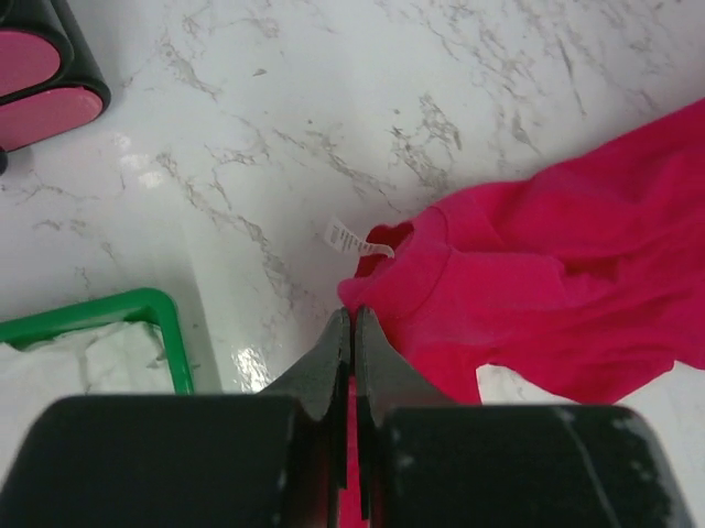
**To set a cup down as far from the green tray at (148, 305) as possible, which side of the image should it go on, left or right? Answer in JSON.**
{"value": "right"}

**Suppose the green tray at (148, 305) gets flicked horizontally so it leaves the picture as soon as possible. Does it go right or left? Answer in JSON.**
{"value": "left"}

